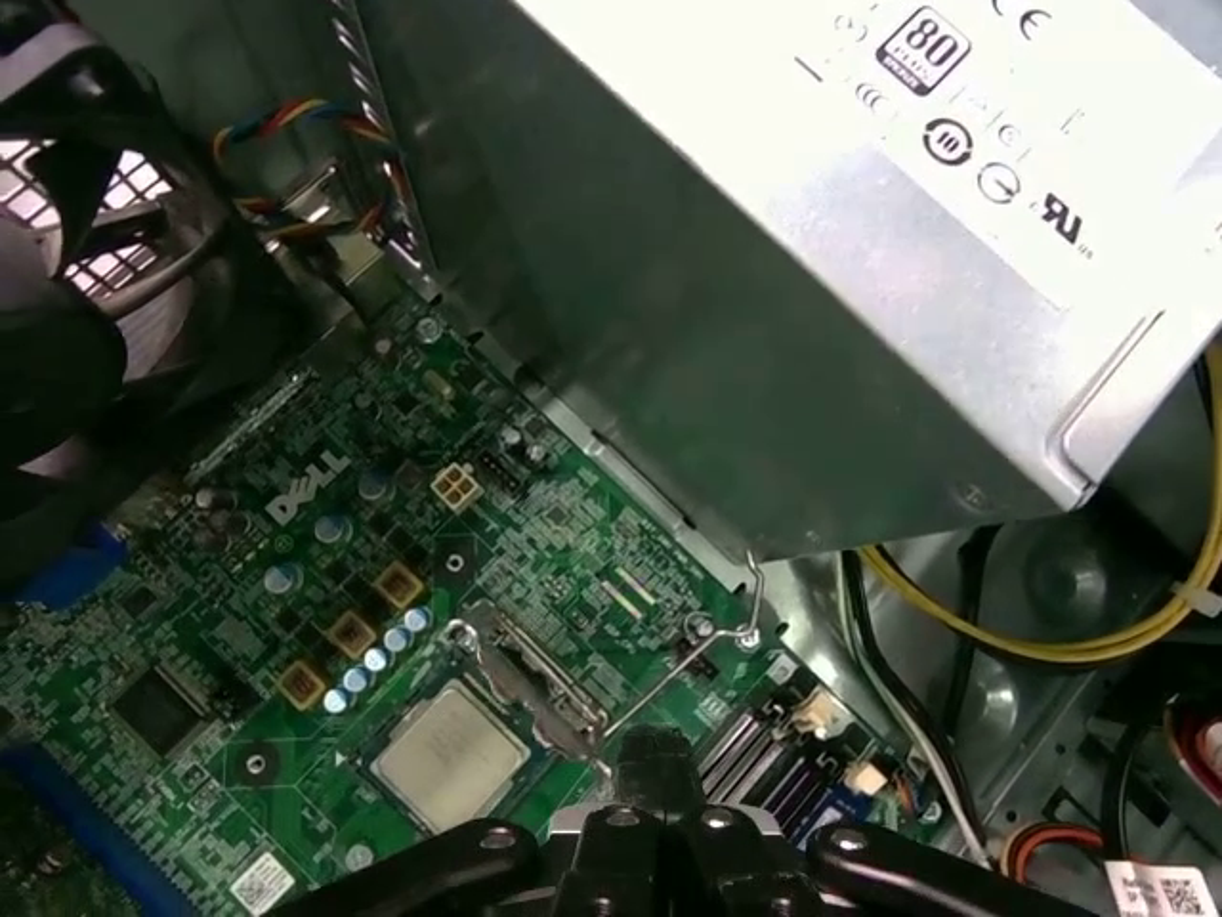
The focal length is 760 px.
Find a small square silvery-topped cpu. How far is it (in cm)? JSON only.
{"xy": [453, 755], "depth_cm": 20.3}
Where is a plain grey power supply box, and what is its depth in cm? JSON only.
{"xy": [764, 289], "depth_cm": 10.1}
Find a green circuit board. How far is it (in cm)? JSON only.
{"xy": [230, 631], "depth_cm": 20.9}
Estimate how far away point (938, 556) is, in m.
0.243
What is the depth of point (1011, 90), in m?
0.097
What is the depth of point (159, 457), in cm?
17.0
